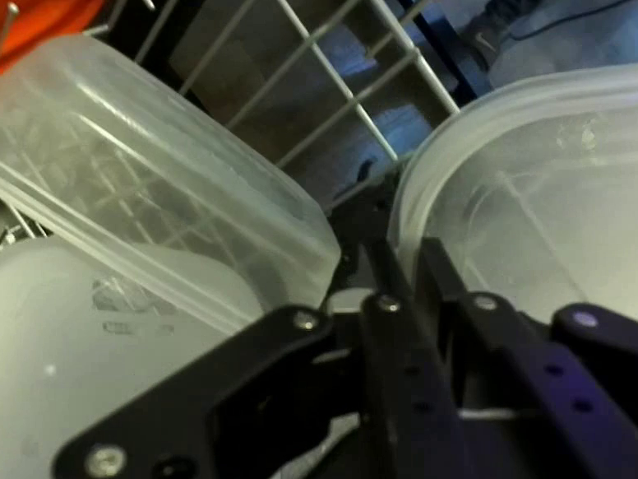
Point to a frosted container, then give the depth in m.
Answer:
(95, 381), 0.239 m

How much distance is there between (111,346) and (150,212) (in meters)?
0.060

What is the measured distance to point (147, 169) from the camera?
0.266 meters

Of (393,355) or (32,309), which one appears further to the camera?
(32,309)

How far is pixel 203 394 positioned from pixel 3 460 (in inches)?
6.05

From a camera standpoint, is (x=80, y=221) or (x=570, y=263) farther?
(x=80, y=221)

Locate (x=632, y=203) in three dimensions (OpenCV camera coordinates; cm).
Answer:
(9.5, -1.1, 18.7)

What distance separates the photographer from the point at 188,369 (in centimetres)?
10.6

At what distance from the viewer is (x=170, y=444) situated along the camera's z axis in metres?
0.089

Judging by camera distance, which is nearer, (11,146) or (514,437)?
(514,437)

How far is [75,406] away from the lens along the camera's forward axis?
9.09 inches

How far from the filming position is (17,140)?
250 millimetres

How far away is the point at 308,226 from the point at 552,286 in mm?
133

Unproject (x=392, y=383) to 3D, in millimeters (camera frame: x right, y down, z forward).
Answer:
(11, 23, 96)

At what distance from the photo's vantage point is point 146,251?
0.263 metres

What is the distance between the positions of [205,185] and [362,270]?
0.136 meters

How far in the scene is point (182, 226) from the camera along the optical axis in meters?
0.271

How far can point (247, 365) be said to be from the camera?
4.20 inches
